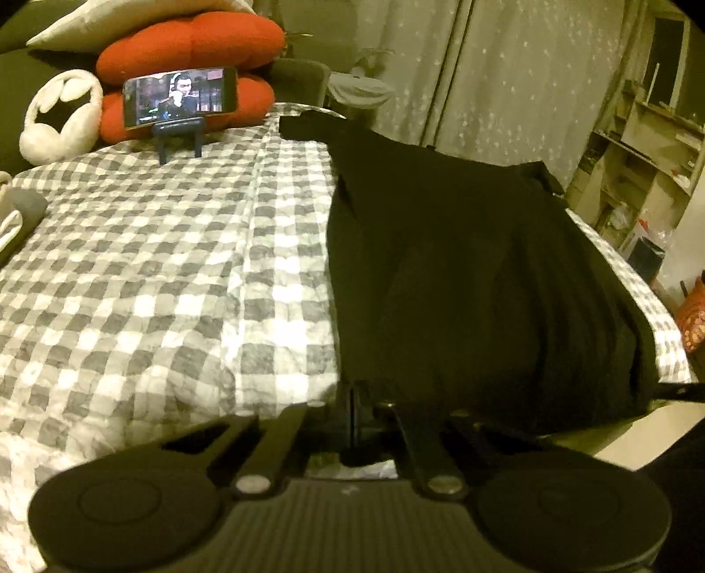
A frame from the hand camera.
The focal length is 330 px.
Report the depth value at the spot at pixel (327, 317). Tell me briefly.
It's 19.2 centimeters away.
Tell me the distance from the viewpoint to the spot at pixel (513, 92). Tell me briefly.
Roughly 157.0 centimeters.
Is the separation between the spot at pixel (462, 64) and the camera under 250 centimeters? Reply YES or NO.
YES
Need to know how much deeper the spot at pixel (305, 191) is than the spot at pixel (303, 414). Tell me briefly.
Roughly 20.7 centimeters farther from the camera.
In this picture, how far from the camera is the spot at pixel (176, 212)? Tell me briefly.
It's about 27.9 centimeters away.
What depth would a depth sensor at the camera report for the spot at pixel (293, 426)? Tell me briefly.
The depth is 9.0 centimeters.
